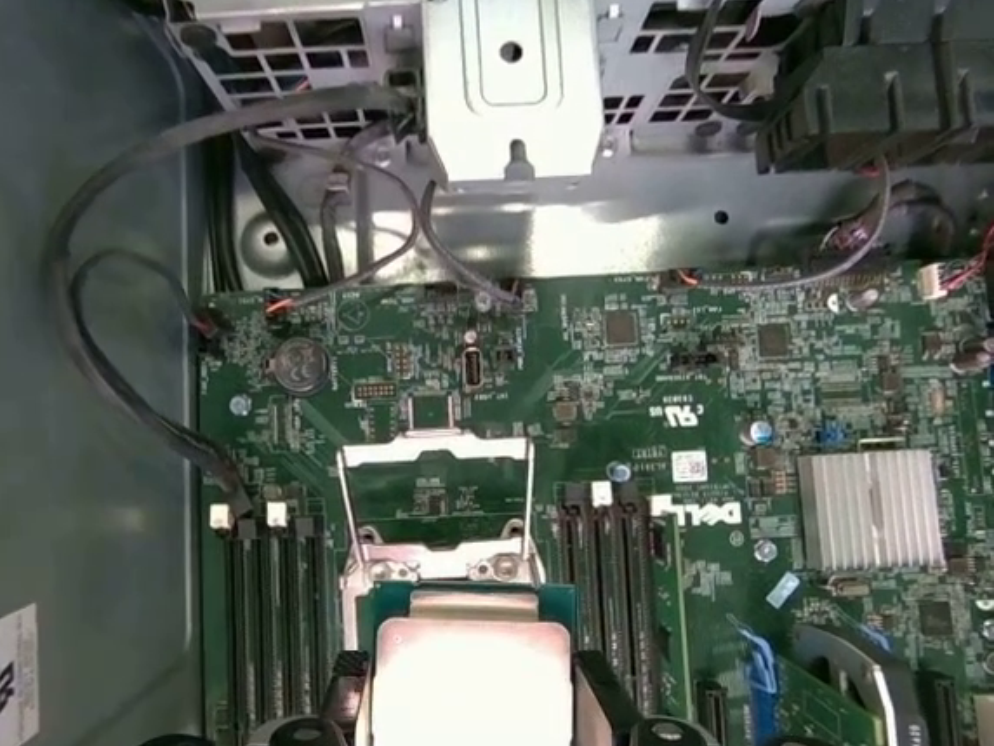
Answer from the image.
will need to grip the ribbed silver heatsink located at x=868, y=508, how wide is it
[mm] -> 46 millimeters
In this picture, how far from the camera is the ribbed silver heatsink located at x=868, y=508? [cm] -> 24.5 centimeters
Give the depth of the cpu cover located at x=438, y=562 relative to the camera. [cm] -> 24.8 centimeters
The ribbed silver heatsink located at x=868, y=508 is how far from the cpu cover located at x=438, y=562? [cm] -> 15.6 centimeters
